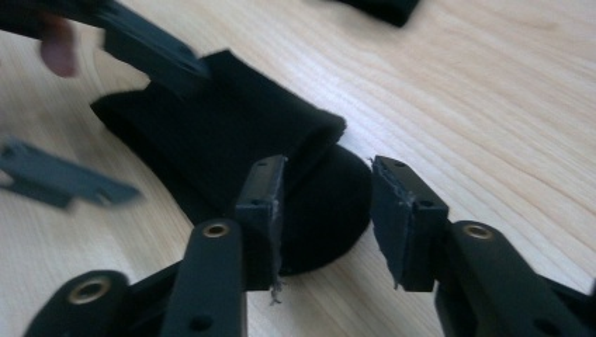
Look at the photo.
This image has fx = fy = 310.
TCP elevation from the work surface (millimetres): 37
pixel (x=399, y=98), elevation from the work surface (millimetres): 0
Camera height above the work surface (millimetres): 141
